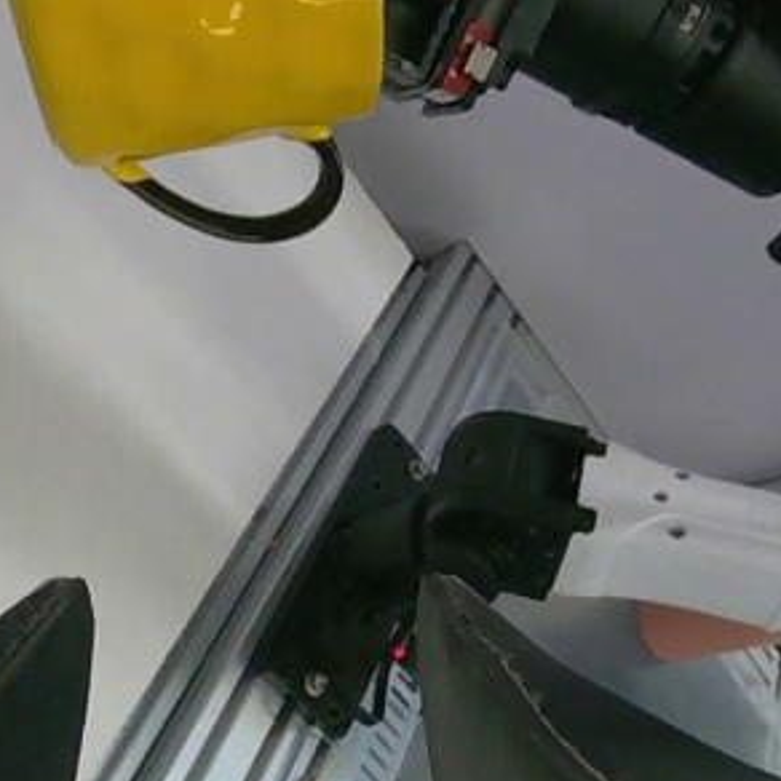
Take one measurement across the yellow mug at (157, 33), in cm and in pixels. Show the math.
Physical size ≈ 8.4 cm
Endpoints: (20, 33), (381, 33)
Apparent size = 381 − 20 = 361 px
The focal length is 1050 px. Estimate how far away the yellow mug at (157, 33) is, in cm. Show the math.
Distance from the camera = focal length × physical size / apparent size = 1050 × 8.4 / 361 = 24.4 cm
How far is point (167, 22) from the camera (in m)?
0.238
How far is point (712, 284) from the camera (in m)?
0.743
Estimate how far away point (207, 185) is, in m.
0.616
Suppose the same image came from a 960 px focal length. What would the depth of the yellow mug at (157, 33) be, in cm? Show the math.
Distance from the camera = focal length × physical size / apparent size = 960 × 8.4 / 361 = 22.3 cm
